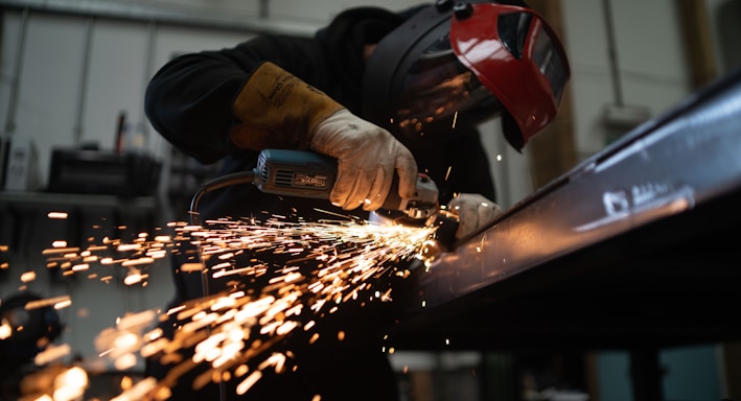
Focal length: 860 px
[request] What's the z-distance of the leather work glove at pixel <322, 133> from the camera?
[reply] Around 124.1 cm.
